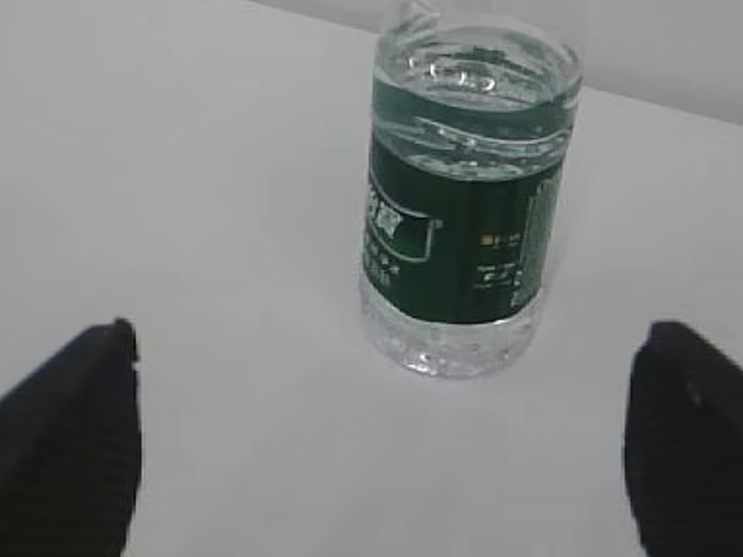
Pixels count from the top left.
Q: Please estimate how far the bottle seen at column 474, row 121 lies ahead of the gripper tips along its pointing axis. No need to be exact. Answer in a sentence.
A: Along where the gripper points, the separation between its tips and the bottle seen at column 474, row 121 is 5 inches.
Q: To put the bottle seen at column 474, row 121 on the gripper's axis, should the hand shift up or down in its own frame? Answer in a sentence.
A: For pointing at the bottle seen at column 474, row 121, the required vertical shift in the gripper's own frame is down.
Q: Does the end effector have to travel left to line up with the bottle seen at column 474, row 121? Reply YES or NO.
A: NO
